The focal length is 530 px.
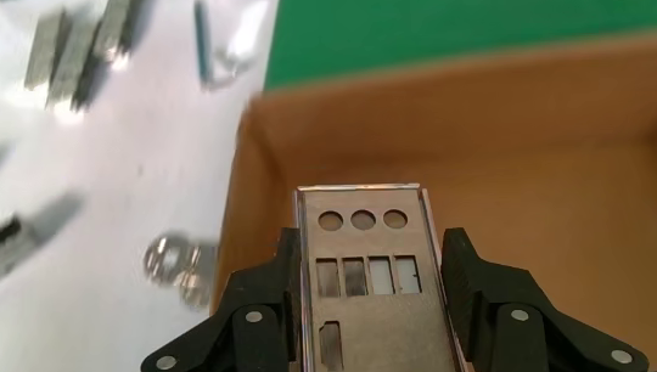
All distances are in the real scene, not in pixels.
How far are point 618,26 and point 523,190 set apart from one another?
0.120 meters

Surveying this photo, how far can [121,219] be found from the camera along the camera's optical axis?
42.9cm

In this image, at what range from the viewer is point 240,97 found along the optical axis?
1.523 feet

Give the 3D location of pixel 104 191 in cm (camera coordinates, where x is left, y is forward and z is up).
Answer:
(19.0, 45.3, -0.5)

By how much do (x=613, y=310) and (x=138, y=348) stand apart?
0.299 m

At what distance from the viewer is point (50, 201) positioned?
1.523 ft

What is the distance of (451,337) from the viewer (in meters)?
0.141

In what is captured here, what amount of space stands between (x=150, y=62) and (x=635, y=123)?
17.31 inches

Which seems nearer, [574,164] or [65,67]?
[574,164]

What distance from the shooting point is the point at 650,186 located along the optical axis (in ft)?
0.737

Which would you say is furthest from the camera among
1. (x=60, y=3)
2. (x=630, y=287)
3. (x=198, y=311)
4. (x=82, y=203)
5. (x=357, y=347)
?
(x=60, y=3)

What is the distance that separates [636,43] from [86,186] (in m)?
0.421

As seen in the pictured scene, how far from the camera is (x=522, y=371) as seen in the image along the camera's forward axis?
3.78 inches

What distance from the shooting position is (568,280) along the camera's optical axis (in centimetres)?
21.3

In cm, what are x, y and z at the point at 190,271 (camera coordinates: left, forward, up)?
(9.7, 37.2, -6.1)

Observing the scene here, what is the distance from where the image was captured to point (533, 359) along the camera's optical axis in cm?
9.9

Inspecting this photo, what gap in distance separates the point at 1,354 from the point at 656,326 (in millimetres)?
425

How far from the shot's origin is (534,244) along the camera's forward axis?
224 millimetres

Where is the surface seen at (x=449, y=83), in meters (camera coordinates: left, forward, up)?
(-0.047, 0.208, 0.039)

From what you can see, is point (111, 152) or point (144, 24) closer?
point (111, 152)

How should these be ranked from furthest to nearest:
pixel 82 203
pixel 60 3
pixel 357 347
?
1. pixel 60 3
2. pixel 82 203
3. pixel 357 347

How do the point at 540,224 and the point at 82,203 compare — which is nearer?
the point at 540,224
